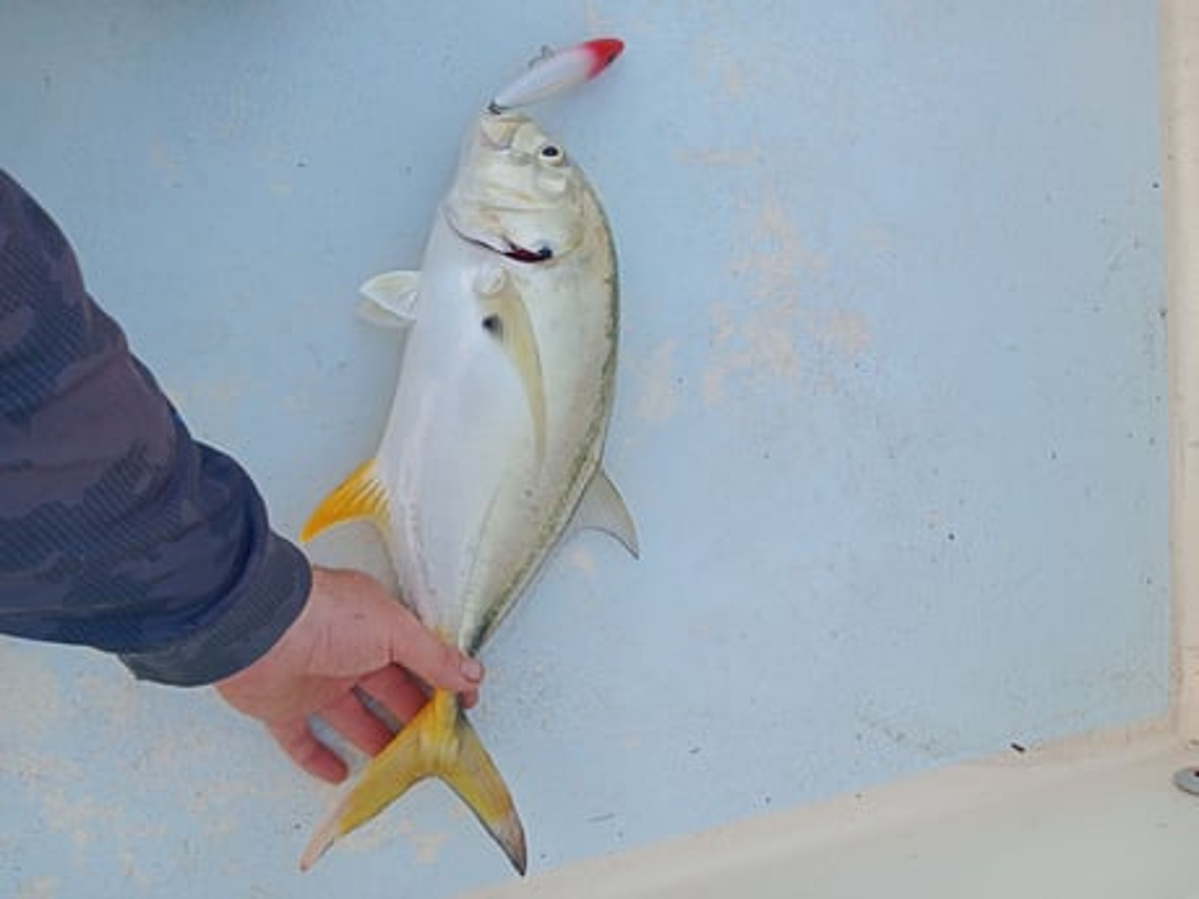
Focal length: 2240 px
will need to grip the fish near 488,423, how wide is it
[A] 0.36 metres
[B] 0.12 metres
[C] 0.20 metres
[B] 0.12 metres
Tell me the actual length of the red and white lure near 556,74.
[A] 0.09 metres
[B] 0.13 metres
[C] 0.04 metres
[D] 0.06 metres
[A] 0.09 metres
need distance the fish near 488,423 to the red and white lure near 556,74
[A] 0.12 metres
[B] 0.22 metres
[B] 0.22 metres
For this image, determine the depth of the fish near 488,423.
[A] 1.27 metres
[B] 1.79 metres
[A] 1.27 metres
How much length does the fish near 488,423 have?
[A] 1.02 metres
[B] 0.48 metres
[B] 0.48 metres
